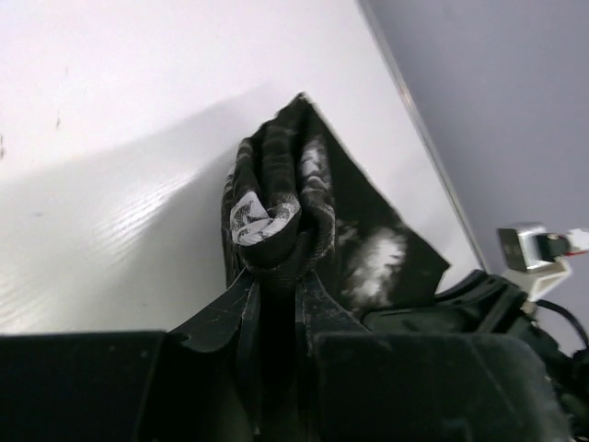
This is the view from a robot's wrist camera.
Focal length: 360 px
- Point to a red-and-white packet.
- I can't tell, because I don't see any red-and-white packet.
